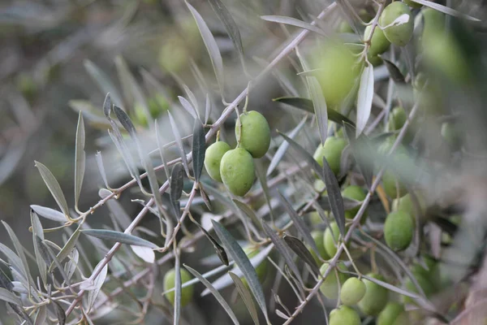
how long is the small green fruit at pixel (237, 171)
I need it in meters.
It's 0.019 meters long.
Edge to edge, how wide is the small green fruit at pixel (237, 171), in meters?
0.014 meters
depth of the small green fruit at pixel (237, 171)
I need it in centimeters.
The small green fruit at pixel (237, 171) sits about 33.5 centimeters away.
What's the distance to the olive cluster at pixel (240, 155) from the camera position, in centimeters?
The olive cluster at pixel (240, 155) sits about 33.8 centimeters away.
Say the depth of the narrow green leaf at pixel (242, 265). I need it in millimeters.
Close to 352 millimeters.
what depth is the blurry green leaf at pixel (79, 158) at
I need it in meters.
Somewhere near 0.355 meters.
